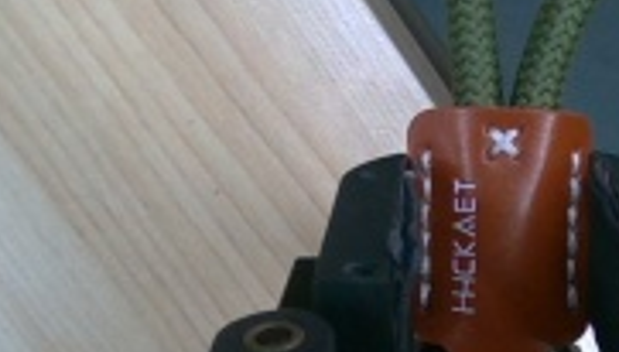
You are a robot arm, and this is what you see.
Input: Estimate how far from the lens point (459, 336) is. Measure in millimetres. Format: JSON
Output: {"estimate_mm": 92}
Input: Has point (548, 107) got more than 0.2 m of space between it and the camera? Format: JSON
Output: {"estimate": false}
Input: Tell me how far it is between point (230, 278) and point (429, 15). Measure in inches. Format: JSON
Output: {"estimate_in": 4.2}
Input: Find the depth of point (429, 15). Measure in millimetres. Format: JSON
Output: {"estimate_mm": 246}
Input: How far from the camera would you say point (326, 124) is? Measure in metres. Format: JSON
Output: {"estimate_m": 0.247}
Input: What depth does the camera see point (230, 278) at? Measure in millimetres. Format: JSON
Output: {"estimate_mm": 246}
